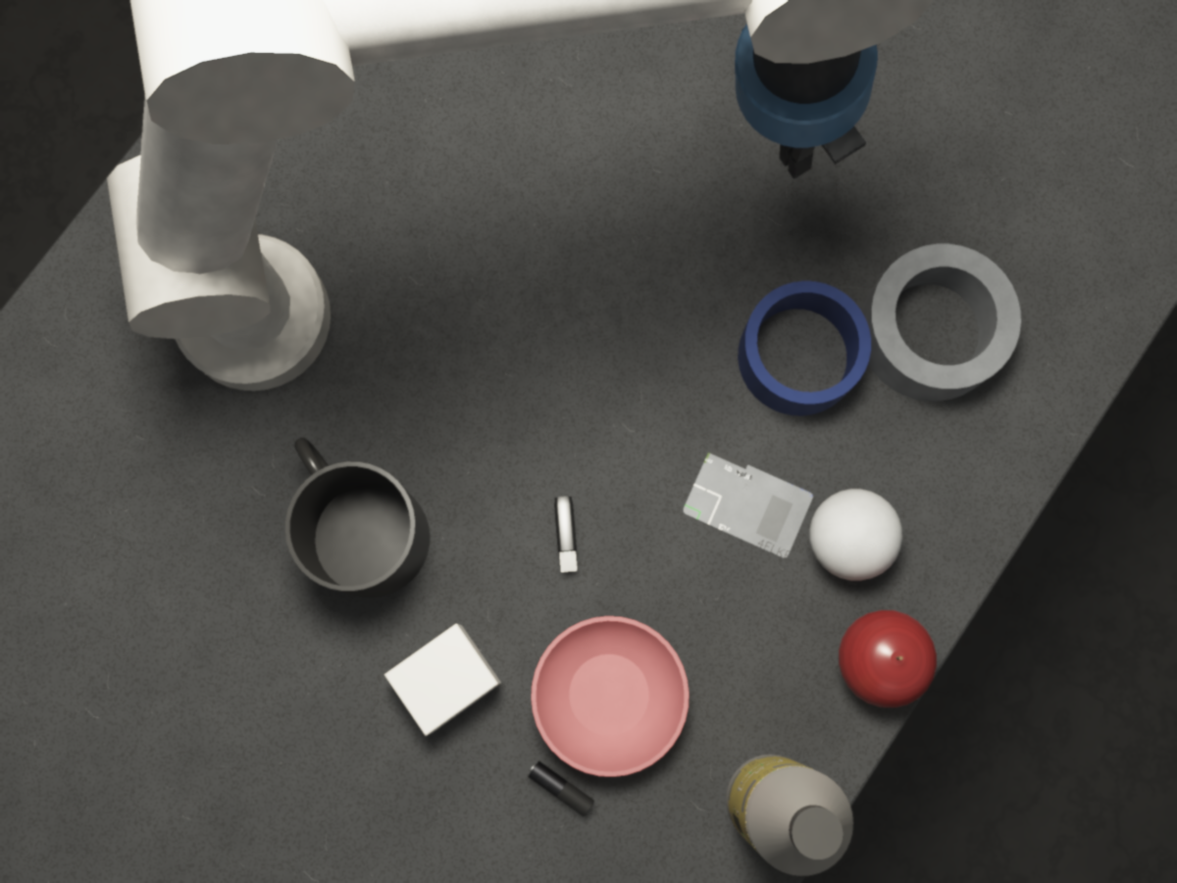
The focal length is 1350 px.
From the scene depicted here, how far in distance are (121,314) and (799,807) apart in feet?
2.065

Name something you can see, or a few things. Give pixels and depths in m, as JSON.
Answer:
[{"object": "bottle", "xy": [790, 814], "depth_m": 0.819}]

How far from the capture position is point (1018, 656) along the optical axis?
5.620 feet

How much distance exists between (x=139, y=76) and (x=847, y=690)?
1344mm

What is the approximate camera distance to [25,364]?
1038 mm

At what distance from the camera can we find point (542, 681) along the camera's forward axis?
3.194ft

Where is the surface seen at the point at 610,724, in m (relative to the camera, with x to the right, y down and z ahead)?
(0.016, 0.208, 0.992)

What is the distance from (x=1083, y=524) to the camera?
68.57 inches

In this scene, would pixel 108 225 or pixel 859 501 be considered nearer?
pixel 859 501

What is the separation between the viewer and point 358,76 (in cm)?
107.9

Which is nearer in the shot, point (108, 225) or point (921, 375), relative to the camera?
point (921, 375)

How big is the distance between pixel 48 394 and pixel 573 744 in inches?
18.94

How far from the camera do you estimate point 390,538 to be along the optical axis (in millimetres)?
1014

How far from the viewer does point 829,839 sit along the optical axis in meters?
0.794

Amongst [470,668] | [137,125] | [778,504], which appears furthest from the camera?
[137,125]

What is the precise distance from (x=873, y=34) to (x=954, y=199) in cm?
42.6

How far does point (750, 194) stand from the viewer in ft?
3.493

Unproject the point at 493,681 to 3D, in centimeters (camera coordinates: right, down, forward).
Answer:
(-6.7, 17.0, 95.7)
